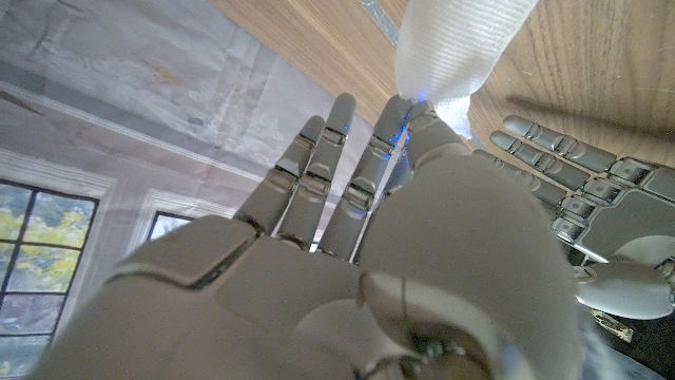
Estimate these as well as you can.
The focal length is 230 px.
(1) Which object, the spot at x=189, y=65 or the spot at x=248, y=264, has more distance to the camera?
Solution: I'd go with the spot at x=189, y=65.
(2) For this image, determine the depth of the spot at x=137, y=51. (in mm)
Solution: That's 308 mm.
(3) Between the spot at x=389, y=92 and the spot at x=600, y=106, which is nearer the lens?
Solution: The nearer one is the spot at x=600, y=106.
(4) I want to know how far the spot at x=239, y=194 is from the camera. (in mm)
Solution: Its depth is about 432 mm.
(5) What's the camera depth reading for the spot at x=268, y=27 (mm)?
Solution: Estimated at 335 mm.
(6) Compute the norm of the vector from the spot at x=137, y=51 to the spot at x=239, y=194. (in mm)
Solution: Looks like 227 mm.
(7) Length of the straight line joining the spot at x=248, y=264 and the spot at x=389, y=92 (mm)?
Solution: Just about 361 mm.
